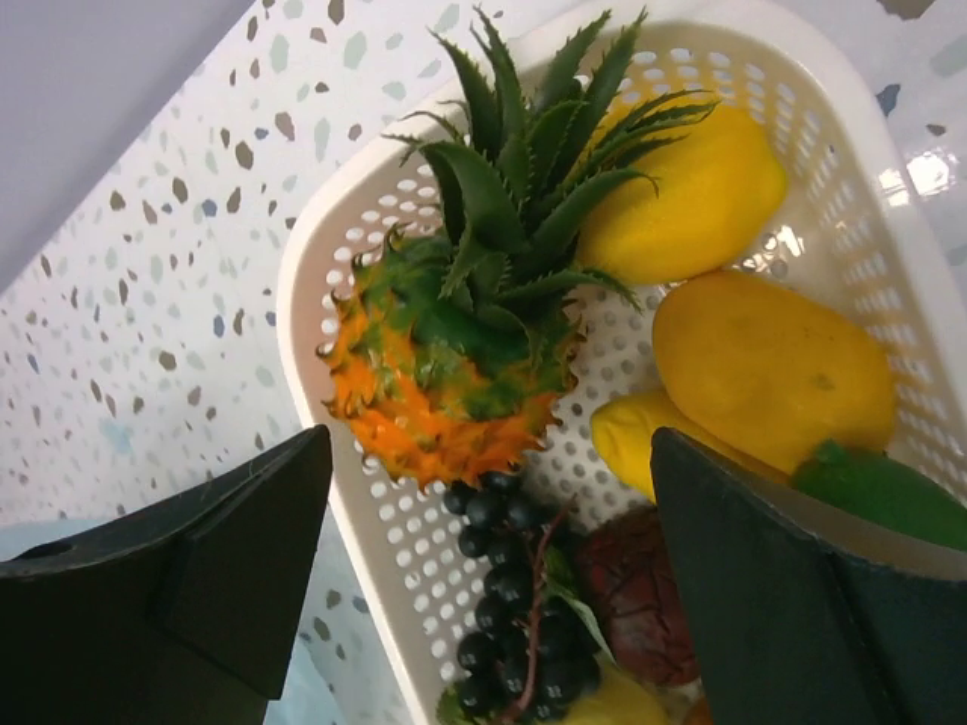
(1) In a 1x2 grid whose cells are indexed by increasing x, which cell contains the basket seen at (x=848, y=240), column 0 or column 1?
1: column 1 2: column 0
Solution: 1
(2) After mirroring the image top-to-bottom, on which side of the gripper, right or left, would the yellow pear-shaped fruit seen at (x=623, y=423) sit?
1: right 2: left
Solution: 1
